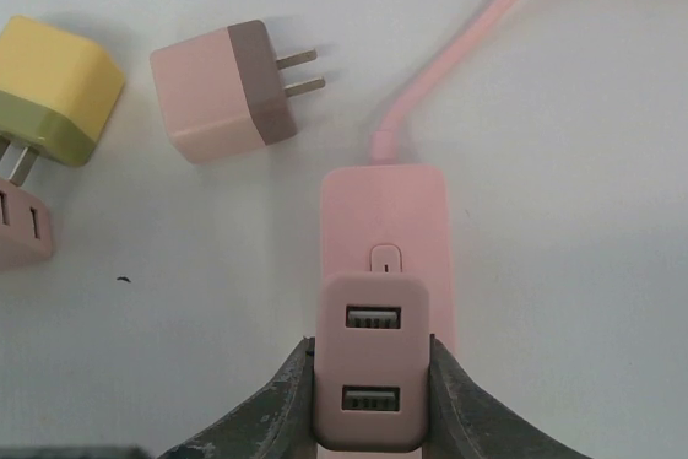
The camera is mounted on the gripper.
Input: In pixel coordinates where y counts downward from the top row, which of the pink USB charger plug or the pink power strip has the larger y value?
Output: The pink USB charger plug.
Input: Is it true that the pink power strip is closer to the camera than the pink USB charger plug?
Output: No.
